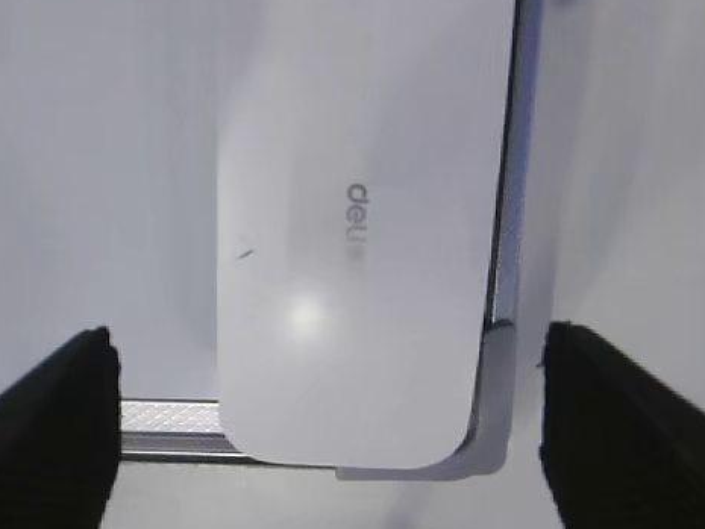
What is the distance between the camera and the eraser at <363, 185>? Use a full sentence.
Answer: The picture puts the eraser at <363, 185> at a depth of 15.7 centimetres.
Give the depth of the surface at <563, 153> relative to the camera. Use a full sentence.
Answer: The camera's distance to the surface at <563, 153> comes out to 20.1 centimetres.
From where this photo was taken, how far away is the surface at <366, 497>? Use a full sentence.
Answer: The surface at <366, 497> appears at a camera distance of 23.9 centimetres.
